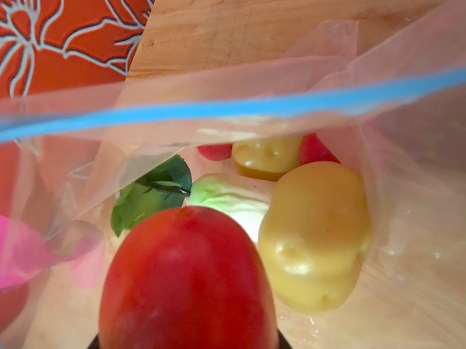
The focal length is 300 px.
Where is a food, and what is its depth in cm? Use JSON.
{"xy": [188, 333], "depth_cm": 6.9}
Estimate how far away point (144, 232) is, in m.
0.086
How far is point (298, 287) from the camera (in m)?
0.181
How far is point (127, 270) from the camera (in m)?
0.079
